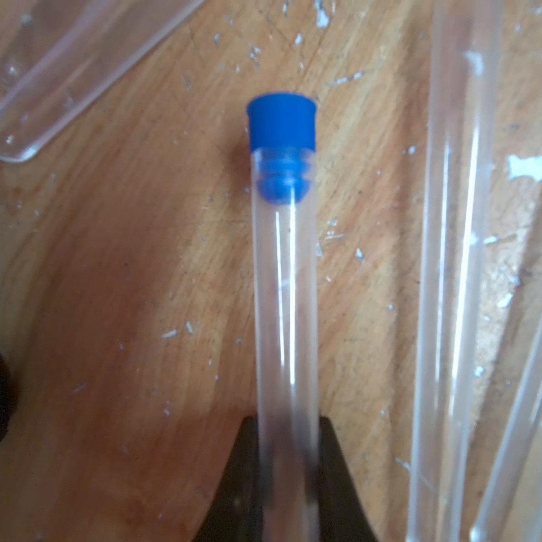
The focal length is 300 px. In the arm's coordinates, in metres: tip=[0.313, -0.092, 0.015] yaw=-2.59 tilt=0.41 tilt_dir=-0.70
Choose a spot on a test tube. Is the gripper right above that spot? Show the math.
Test tube: at (285, 458)
Where the gripper would land: (295, 433)
Gap right in the image ≈ -0.001 m
Gap up in the image ≈ 0.003 m
Image right, in the arm's axes = (cos(yaw), sin(yaw)) = (cos(-2.59), sin(-2.59)) = (-0.852, -0.524)
Image up, in the arm's axes = (-sin(yaw), cos(yaw)) = (0.524, -0.852)
Move = gap right × image right + gap up × image up = -0.001 × (-0.852, -0.524) + 0.003 × (0.524, -0.852) = (0.002, -0.002) m
Target = tip + move = (0.313, -0.092) + (0.002, -0.002) = (0.315, -0.094) m
Length of the move = √(0.002² + (-0.002)²) = 0.003 m
Lined up (within 0.02 m)? 0.003 < 0.02, so yes
